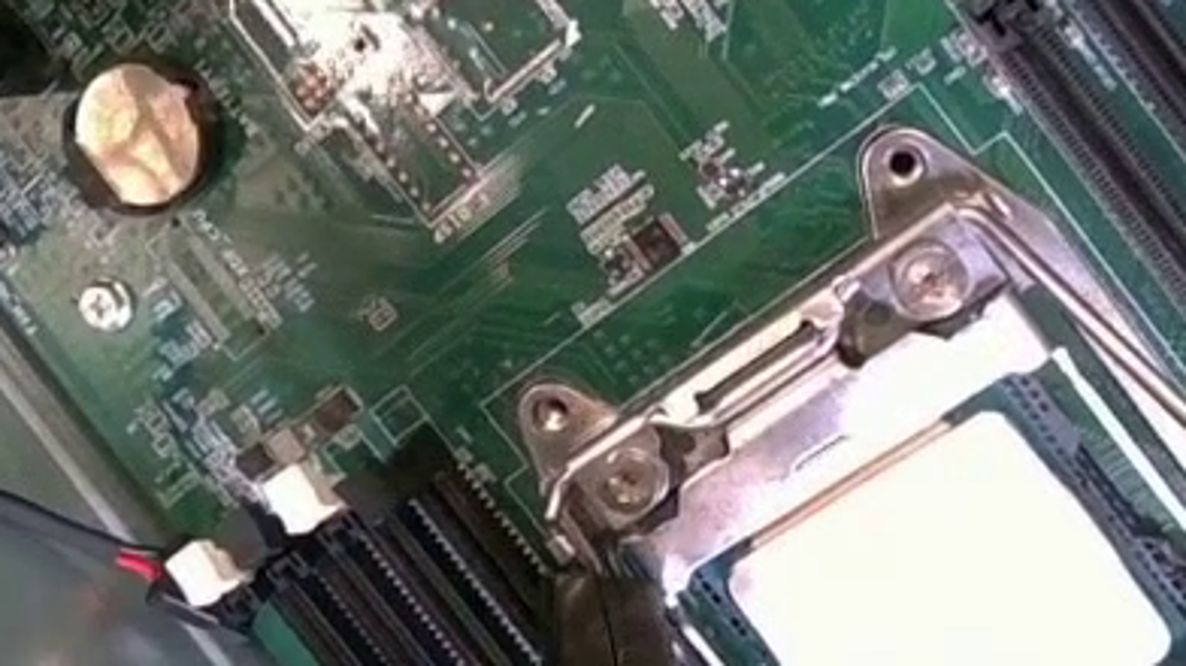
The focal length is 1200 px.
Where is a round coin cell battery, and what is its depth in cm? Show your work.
Position in the image: (140, 134)
Opposite edges: (127, 211), (156, 62)
Apparent span = √((156 - 127)² + (211 - 62)²) = 152 px
True span ≈ 2.2 cm
Distance = focal length × true span / apparent span = 1200 × 2.2 / 152 = 17.4 cm
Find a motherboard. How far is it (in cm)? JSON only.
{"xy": [540, 13], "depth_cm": 15.5}
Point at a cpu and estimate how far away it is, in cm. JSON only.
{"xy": [945, 579], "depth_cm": 14.9}
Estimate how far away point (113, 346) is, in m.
0.18
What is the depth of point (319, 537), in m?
0.16
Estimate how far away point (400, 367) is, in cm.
17.2
